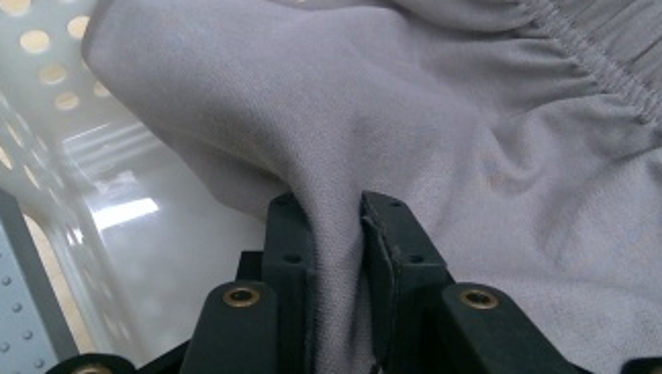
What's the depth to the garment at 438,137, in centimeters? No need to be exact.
16 centimeters
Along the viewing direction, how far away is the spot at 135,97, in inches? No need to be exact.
4 inches
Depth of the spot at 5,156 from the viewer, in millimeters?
109 millimeters
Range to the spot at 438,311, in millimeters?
69 millimeters
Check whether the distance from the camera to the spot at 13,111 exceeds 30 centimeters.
no
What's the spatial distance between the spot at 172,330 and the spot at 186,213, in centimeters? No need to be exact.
5 centimeters
